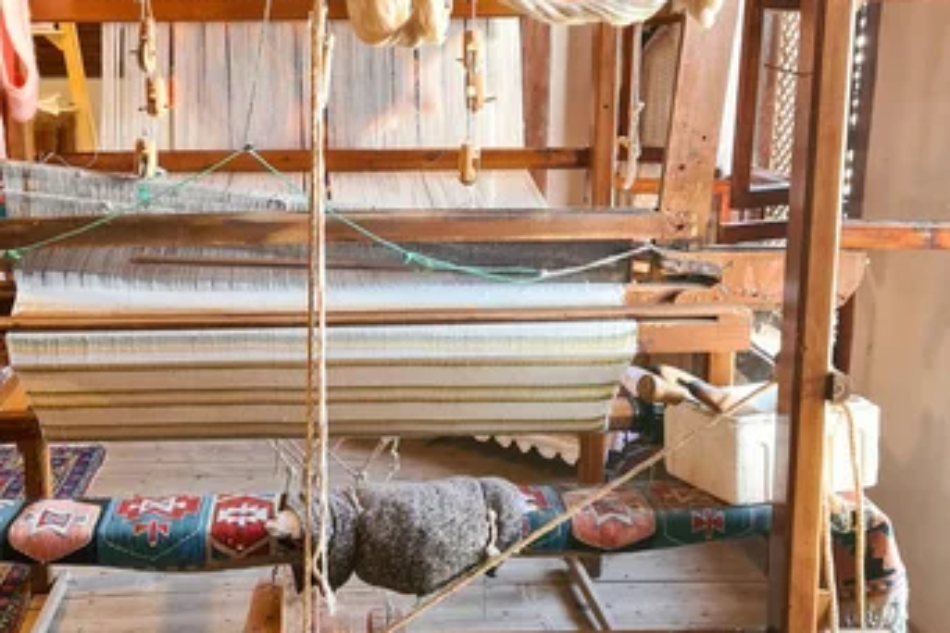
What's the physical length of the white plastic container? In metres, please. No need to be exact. 0.4 m
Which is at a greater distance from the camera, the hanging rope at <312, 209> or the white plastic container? The white plastic container
